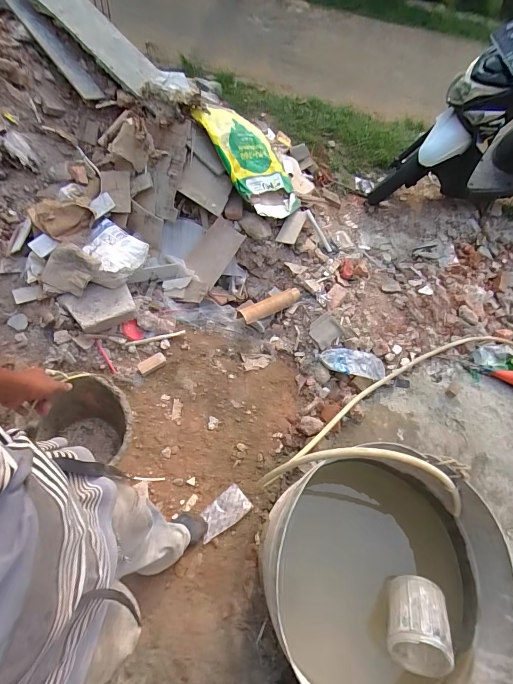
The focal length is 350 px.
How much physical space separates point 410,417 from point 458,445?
0.649 ft

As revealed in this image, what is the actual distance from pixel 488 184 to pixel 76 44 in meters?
2.134

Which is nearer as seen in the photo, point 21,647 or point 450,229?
point 21,647

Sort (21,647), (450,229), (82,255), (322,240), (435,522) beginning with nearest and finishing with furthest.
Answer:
1. (21,647)
2. (435,522)
3. (82,255)
4. (322,240)
5. (450,229)

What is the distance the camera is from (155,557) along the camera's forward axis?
1.020m

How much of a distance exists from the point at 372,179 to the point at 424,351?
1.191 meters

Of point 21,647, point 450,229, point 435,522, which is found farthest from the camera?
point 450,229

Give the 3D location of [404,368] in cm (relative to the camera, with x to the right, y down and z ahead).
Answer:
(62.8, 11.1, 149.1)

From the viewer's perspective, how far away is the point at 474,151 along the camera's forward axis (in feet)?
5.509

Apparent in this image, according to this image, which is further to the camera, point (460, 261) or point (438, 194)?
point (438, 194)

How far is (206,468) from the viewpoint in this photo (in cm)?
130.5

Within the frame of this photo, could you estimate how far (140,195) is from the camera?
1525 mm

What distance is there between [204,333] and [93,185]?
2.555 ft

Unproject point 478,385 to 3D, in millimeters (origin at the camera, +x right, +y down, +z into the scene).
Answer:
(927, 181, 1458)

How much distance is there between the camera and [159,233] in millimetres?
1542

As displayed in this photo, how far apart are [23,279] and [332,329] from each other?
1271mm

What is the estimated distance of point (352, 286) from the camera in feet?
5.503

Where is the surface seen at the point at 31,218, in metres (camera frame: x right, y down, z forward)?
(-0.878, -0.485, 1.406)

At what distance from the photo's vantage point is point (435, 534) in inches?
45.79

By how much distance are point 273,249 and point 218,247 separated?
252 millimetres

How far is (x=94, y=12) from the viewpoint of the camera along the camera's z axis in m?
1.554

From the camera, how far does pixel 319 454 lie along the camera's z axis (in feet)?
2.909

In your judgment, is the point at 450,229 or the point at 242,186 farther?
the point at 450,229
